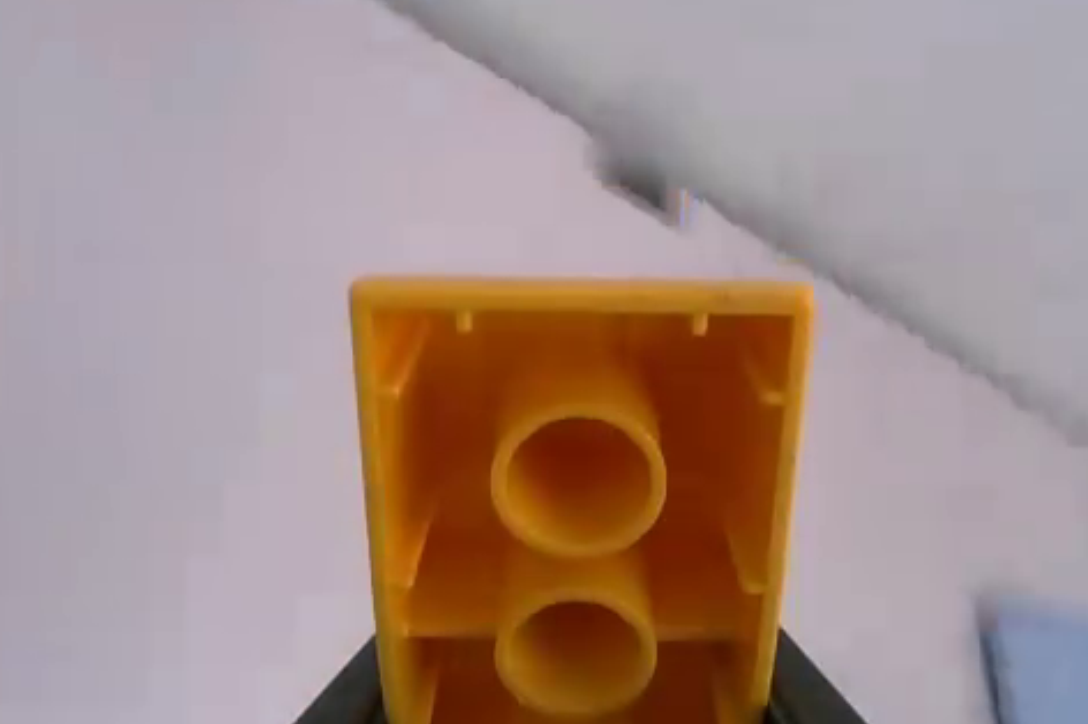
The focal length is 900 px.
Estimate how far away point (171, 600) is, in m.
0.267
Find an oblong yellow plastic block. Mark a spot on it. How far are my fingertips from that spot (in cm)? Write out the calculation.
Where the fingertips would meet: at (579, 672), depth ≈ 9.5 cm
Oblong yellow plastic block: at (584, 579), depth ≈ 7.2 cm
Forward = object depth − fingertip depth = 7.2 − 9.5 = -2.3 cm
Right of the fingertips ≈ 0.0 cm
Down from the fingertips ≈ -1.6 cm
Straight-line distance = √(forward² + right² + down²) = √((-2.3)² + 0.0² + (-1.6)²) = 2.8 cm
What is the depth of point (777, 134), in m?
0.525
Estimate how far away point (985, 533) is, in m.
0.696
